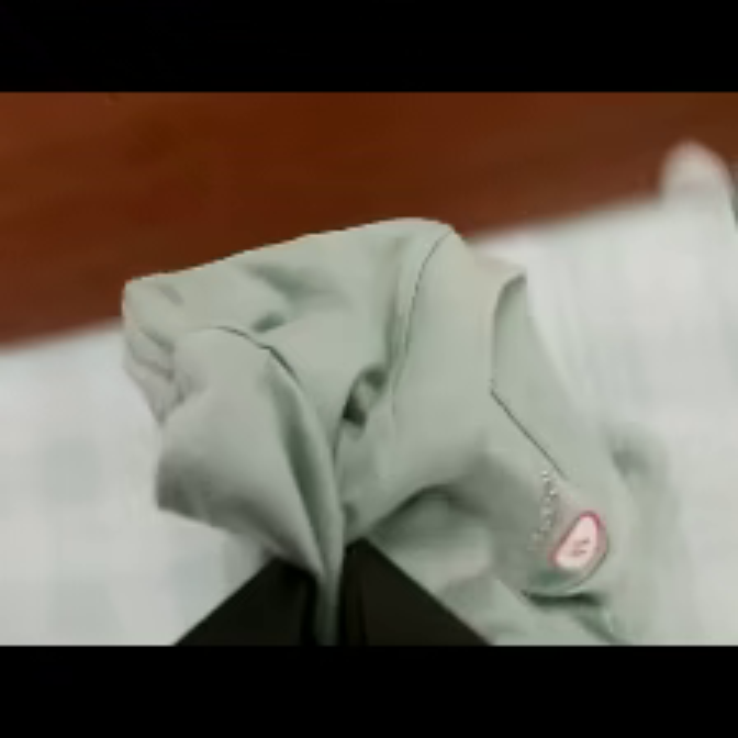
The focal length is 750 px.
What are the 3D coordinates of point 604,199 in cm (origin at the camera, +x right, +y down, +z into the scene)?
(15.9, -11.8, 42.3)

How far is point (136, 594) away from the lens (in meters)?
0.43

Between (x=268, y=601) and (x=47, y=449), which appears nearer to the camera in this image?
(x=268, y=601)

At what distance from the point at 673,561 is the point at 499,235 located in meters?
0.20

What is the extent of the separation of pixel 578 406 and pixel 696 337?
0.226ft

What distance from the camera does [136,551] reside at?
0.44 meters

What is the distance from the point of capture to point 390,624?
14.0 centimetres

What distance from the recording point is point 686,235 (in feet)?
1.32

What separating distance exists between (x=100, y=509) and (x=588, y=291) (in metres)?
0.30

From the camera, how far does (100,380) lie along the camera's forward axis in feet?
1.49

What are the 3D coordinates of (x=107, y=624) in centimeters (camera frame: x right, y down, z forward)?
(-12.3, 12.3, 43.5)

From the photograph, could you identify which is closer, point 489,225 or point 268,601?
point 268,601

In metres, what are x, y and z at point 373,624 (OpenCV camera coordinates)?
(0.010, 0.041, 0.143)

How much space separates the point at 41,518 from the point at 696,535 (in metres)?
0.36

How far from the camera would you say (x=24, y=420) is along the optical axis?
0.46 m

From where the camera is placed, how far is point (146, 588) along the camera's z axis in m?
0.43

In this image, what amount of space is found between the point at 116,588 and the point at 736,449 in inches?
13.46

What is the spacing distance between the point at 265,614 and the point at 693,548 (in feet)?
1.01

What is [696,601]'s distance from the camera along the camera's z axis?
369mm

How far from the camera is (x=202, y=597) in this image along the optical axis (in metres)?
0.43
